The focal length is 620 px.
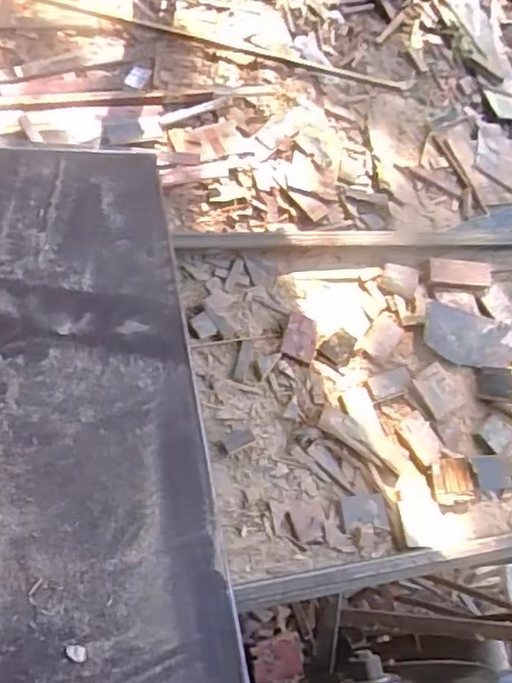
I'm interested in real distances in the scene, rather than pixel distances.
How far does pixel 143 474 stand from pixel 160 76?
151.7 cm

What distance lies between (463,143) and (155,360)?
2000 millimetres

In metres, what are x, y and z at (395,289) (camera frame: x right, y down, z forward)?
(0.220, -0.080, 1.012)

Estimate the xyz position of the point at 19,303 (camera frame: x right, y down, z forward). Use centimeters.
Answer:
(-28.1, -4.5, 71.6)

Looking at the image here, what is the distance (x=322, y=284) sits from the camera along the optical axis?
97.3cm

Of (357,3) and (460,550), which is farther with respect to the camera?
(357,3)

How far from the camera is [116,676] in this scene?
59.0cm

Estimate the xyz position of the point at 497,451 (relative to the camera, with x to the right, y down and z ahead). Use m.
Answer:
(0.367, 0.171, 0.967)

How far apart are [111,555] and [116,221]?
422mm

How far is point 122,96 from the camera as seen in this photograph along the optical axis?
1749 mm

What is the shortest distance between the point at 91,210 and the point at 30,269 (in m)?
0.117

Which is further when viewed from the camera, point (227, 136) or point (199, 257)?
point (227, 136)

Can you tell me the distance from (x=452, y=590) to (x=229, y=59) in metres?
1.717

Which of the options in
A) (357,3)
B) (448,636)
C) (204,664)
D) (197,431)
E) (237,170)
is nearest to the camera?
(204,664)

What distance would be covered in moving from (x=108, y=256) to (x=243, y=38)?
162.2 cm

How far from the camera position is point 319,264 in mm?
975

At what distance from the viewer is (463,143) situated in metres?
2.385

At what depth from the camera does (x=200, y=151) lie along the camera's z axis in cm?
177.9

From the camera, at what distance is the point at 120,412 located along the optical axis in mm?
703

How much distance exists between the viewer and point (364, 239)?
1007 millimetres

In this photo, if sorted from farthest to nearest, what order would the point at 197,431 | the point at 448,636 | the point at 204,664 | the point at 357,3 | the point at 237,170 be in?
the point at 357,3 > the point at 237,170 > the point at 448,636 > the point at 197,431 > the point at 204,664

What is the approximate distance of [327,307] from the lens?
0.965m

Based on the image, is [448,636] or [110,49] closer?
[448,636]
